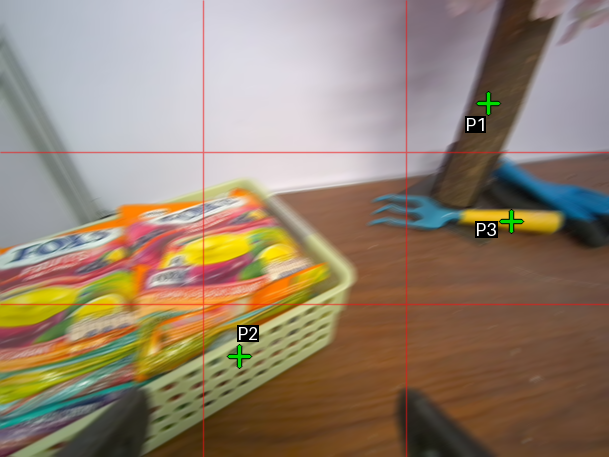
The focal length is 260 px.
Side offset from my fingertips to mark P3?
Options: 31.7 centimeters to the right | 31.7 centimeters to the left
31.7 centimeters to the right
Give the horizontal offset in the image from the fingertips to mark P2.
2.0 centimeters to the left
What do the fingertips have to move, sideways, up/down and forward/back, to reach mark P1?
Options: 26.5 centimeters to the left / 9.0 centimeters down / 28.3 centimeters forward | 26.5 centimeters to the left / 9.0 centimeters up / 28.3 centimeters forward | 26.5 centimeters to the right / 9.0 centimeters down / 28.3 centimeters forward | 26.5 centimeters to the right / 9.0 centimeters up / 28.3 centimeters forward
26.5 centimeters to the right / 9.0 centimeters up / 28.3 centimeters forward
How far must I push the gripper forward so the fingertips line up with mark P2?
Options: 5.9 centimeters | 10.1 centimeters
5.9 centimeters
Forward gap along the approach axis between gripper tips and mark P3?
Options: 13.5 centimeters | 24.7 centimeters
24.7 centimeters
